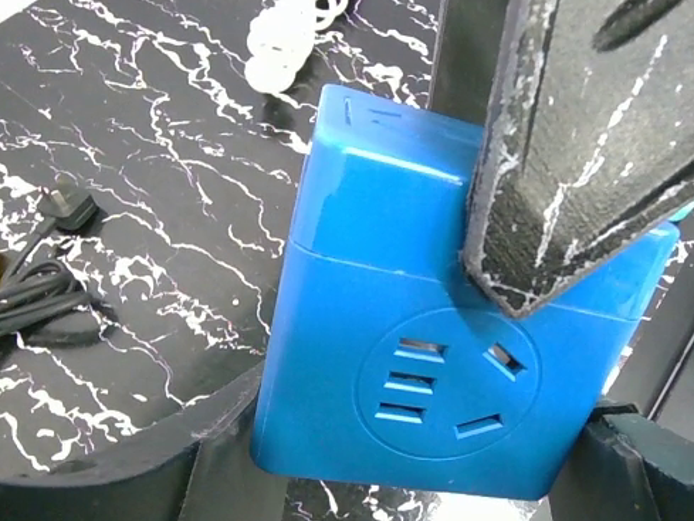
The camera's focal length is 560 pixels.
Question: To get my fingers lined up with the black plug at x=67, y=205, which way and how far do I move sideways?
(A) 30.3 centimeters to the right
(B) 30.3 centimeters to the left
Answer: B

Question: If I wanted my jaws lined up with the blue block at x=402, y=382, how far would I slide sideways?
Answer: 0.2 centimeters to the left

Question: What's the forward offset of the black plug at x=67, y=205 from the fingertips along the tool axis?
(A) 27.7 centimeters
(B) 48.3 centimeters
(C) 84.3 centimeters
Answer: A

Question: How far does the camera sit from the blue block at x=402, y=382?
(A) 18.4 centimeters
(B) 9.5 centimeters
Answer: B

